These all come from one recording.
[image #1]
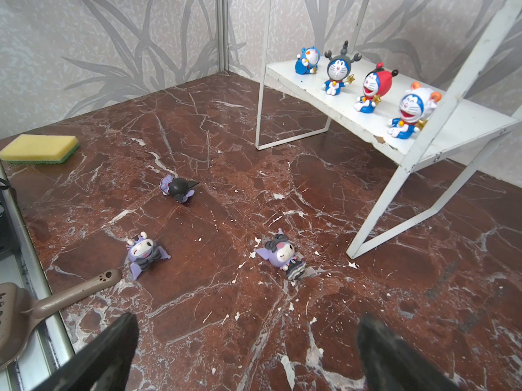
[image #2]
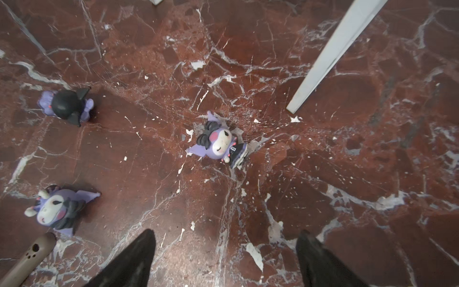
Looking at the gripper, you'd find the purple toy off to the left in this shot.
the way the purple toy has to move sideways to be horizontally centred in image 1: right.
